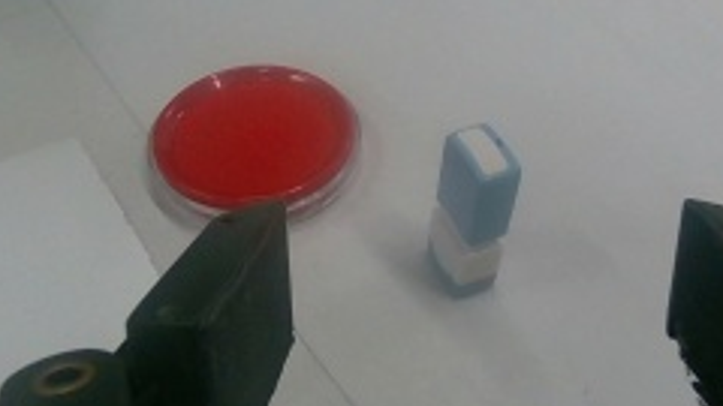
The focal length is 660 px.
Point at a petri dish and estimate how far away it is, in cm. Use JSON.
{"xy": [254, 133], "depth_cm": 25.2}
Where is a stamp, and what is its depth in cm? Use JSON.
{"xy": [474, 209], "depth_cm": 18.9}
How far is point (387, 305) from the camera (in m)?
0.222
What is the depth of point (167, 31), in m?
0.309
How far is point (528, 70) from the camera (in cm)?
30.5
